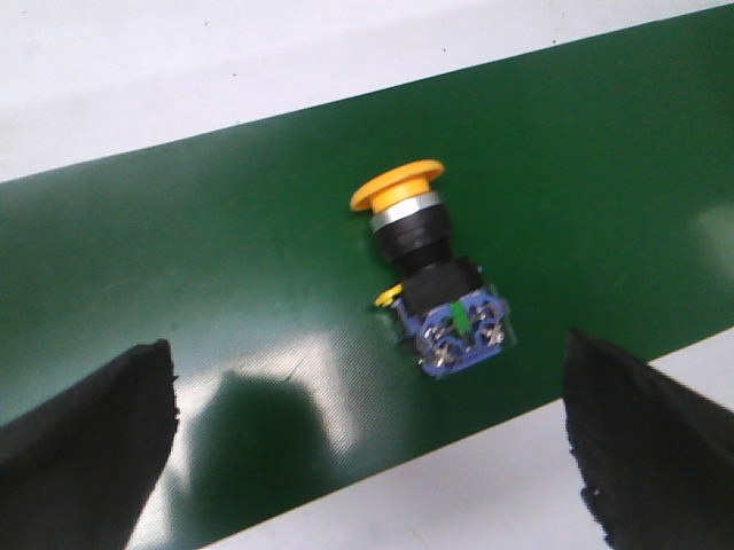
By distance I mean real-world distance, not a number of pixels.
> How long would a straight line from the point at column 366, row 22 to the point at column 695, row 237 be? No need to be exact. Say it as you would aloud.
Twenty-one centimetres
> How far does the camera sit from the point at column 366, row 22? No need to be exact. Say it as you would aloud.
Thirty-three centimetres
> depth from camera for the point at column 671, row 424
No need to be exact. Say it as you would aloud.
Eight centimetres
> Tell me which of the point at column 158, row 445 and the point at column 695, row 237 is more distant from the lens.
The point at column 695, row 237
